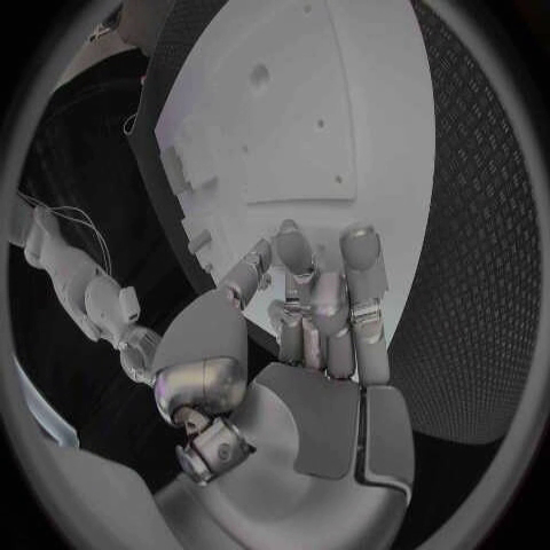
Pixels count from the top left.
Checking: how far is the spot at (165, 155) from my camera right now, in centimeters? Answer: Roughly 15.2 centimeters
